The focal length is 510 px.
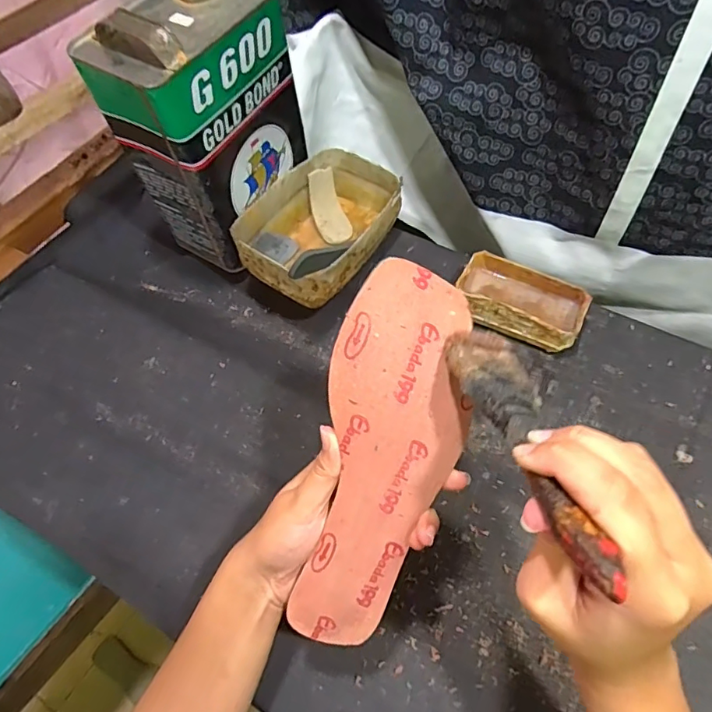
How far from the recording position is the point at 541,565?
0.685 feet

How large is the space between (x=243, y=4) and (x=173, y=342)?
12.77 inches

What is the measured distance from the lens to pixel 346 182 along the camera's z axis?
2.001 ft

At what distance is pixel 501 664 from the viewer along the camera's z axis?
38.5 centimetres

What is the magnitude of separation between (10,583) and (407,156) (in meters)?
0.802

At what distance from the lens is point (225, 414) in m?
0.502

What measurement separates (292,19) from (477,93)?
0.831ft

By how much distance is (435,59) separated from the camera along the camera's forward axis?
59.6 centimetres

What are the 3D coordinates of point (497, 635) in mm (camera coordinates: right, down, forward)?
(109, 214, 396)

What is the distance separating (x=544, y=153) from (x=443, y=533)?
0.456m

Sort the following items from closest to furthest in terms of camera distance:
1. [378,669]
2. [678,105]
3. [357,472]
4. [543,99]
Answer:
1. [357,472]
2. [378,669]
3. [678,105]
4. [543,99]

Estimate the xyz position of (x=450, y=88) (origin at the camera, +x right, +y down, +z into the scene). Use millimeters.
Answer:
(115, -324, 602)

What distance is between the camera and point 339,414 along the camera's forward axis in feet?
0.956

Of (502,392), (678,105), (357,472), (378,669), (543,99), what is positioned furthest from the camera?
(543,99)

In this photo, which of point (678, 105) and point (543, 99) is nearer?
point (678, 105)

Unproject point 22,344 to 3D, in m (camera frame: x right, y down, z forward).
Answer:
(-0.353, -0.013, 0.556)

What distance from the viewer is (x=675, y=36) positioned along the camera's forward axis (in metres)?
0.436

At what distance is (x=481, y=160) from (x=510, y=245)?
0.433 feet

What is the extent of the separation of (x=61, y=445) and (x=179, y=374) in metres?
0.123

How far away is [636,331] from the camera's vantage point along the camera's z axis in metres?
0.517

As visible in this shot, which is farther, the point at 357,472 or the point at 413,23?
the point at 413,23

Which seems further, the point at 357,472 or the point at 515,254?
the point at 515,254

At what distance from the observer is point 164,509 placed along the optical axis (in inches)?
18.11
